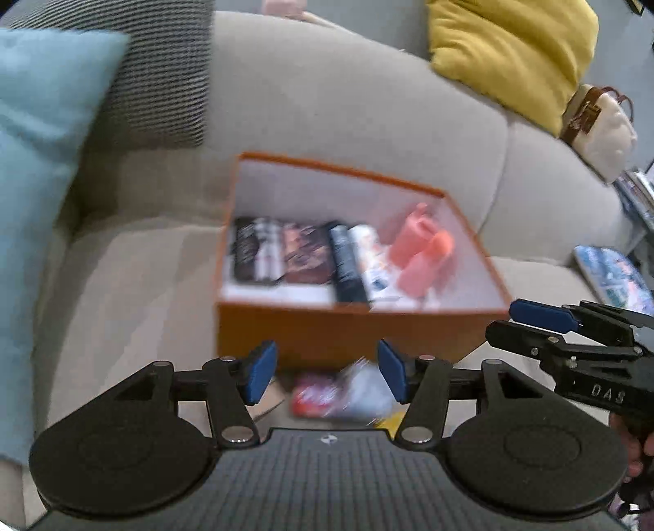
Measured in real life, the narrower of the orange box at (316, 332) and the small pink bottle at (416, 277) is the small pink bottle.
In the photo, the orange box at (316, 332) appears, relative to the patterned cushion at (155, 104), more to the right.
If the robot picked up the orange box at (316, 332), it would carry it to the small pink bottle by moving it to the right in the frame.
